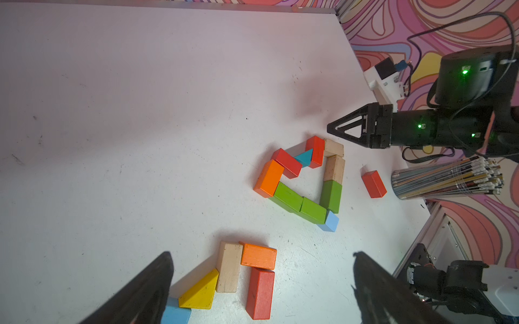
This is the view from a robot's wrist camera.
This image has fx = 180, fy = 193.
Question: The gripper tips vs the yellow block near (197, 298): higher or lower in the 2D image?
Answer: higher

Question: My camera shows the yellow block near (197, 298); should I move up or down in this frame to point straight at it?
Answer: down

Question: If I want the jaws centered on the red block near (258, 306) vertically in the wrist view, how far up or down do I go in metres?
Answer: down by 0.219 m

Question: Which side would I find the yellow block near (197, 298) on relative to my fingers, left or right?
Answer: left

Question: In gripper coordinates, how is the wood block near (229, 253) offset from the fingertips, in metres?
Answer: left by 0.046 m, then down by 0.152 m, then forward by 0.120 m

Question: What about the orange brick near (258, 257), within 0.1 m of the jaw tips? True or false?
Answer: false

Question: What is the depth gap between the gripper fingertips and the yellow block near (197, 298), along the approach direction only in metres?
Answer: 0.074 m

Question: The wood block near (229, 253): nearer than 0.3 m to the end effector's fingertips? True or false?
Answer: true

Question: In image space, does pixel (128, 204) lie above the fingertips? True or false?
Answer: true

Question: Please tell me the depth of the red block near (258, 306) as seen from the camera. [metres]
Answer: 0.271 m

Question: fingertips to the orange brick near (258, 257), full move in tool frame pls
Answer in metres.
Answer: left by 0.003 m, then down by 0.172 m, then forward by 0.129 m

